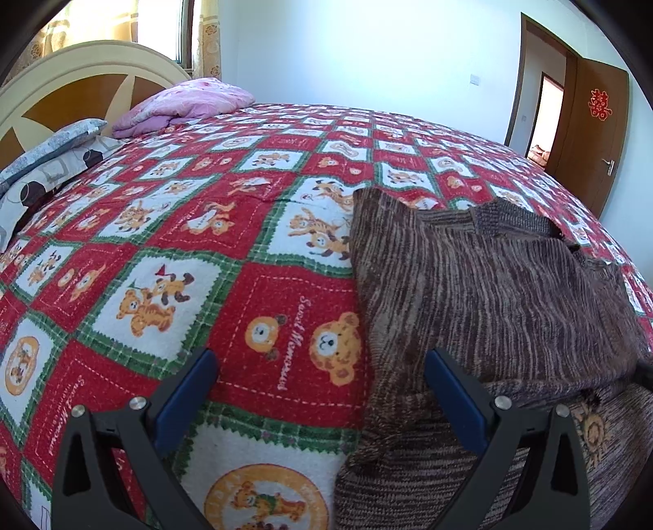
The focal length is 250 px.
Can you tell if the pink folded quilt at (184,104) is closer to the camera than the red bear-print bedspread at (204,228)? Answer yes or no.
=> No.
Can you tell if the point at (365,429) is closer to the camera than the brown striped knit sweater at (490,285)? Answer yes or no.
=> Yes.
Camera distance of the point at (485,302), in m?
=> Maybe 0.137 m.
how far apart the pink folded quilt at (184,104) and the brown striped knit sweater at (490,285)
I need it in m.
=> Estimated: 1.054 m.
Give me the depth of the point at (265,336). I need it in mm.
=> About 121 mm.
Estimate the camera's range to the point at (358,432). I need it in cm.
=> Somewhere near 9.0 cm.
